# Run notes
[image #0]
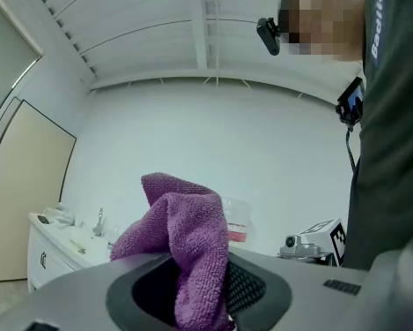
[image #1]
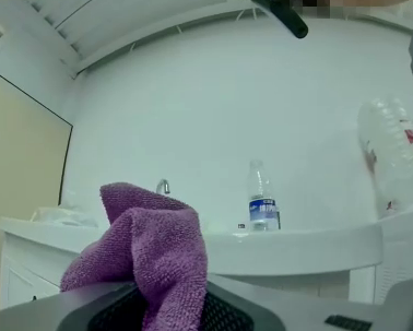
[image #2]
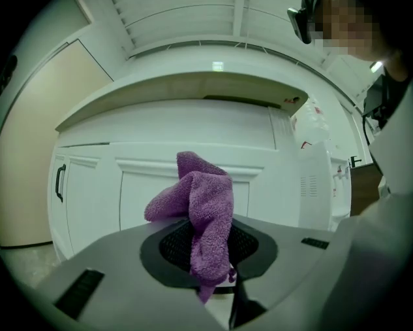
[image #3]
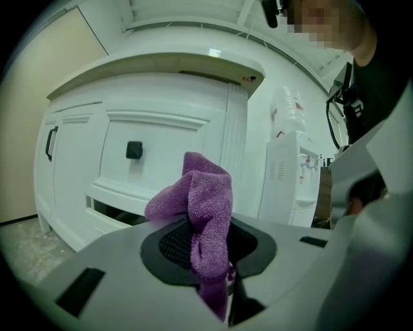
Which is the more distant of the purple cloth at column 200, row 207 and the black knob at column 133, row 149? the black knob
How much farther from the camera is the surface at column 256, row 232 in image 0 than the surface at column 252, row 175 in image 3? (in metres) 0.3 m
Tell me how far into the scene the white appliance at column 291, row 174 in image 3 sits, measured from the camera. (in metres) ~0.5 m
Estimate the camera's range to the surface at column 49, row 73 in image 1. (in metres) ~1.3 m
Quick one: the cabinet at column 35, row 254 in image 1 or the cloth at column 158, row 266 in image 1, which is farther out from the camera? the cabinet
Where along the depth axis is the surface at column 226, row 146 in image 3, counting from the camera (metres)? ~0.2 m
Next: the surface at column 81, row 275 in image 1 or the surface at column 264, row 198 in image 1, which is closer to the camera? the surface at column 81, row 275 in image 1
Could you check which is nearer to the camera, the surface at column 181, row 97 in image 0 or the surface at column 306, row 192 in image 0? the surface at column 306, row 192 in image 0
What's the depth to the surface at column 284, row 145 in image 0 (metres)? ~1.2 m
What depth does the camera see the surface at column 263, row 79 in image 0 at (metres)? ~1.4 m
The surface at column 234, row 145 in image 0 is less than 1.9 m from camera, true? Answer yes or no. yes
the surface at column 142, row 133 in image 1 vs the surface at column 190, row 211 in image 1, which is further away the surface at column 142, row 133 in image 1
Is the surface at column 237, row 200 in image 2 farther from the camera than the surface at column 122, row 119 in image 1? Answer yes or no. no
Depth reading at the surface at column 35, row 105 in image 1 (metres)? ~0.9 m
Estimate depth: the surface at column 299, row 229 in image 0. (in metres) ~0.9 m
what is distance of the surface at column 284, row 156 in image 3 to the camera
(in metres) ~0.5 m
